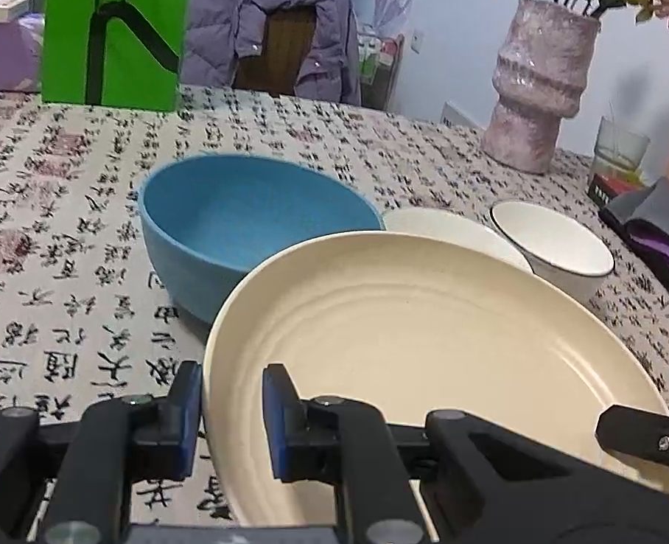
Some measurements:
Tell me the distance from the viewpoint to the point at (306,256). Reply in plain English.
The point at (306,256) sits 0.215 m from the camera.

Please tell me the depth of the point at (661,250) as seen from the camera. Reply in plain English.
The image puts the point at (661,250) at a depth of 0.551 m.

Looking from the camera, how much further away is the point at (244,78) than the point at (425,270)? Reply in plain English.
Depth-wise, the point at (244,78) exceeds the point at (425,270) by 1.034 m.

